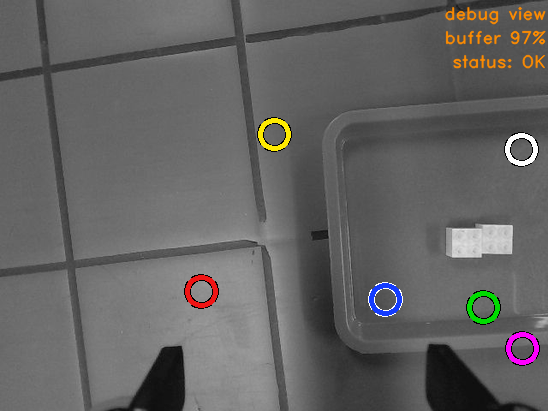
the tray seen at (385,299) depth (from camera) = 46cm
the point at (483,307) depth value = 46cm
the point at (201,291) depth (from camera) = 48cm
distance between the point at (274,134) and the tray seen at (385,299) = 23cm
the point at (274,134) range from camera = 47cm
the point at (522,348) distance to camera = 45cm
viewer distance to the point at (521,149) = 45cm
